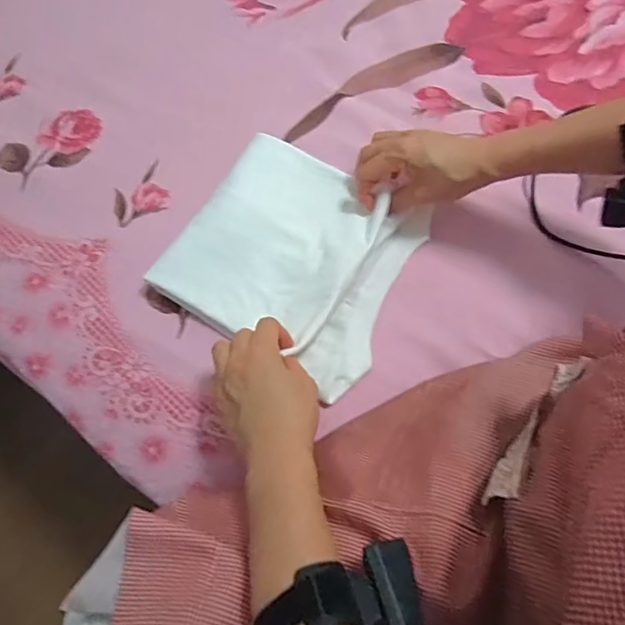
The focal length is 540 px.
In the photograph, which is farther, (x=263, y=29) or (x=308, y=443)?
(x=263, y=29)

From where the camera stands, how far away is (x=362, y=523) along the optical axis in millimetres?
402

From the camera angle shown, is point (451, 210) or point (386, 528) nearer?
point (386, 528)

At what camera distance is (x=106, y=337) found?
575 millimetres

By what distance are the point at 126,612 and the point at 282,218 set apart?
0.366 metres

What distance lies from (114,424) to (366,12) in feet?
1.943

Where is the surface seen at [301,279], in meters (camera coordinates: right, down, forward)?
(-0.011, -0.034, 0.546)

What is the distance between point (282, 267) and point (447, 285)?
174 mm

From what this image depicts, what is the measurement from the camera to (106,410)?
0.564m

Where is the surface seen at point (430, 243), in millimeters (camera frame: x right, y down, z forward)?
(126, -74, 569)

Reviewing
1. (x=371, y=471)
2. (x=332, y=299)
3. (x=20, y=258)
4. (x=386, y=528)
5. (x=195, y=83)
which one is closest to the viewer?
(x=386, y=528)

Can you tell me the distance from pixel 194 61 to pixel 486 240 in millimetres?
435

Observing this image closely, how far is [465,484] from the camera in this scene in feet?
1.317

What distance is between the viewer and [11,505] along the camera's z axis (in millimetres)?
1152

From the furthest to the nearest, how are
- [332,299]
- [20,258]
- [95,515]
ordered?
[95,515] > [20,258] > [332,299]

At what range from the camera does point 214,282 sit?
55.4 cm

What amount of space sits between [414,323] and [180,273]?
0.244m

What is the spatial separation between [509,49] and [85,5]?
57.7 cm

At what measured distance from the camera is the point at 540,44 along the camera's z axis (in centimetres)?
63.3

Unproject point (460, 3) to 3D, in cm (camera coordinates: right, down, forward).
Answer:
(19.5, -40.6, 66.9)

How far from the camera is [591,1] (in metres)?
0.642

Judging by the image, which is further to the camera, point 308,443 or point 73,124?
point 73,124

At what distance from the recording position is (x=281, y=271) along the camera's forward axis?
0.559 metres
